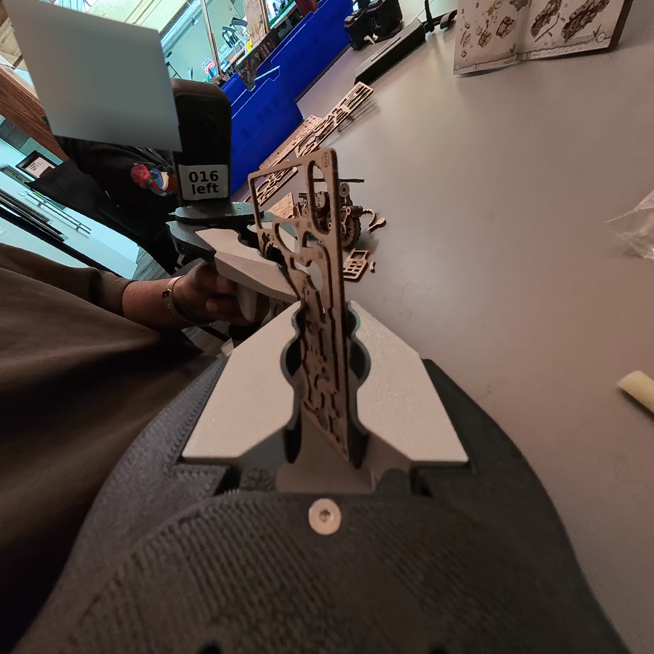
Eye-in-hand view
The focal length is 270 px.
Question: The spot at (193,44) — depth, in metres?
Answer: 4.427

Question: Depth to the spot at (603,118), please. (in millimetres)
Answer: 199

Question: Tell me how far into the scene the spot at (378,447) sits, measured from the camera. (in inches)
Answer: 2.7

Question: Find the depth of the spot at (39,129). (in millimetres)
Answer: 1394

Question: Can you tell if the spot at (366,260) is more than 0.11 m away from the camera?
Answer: Yes

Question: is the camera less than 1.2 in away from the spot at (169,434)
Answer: No

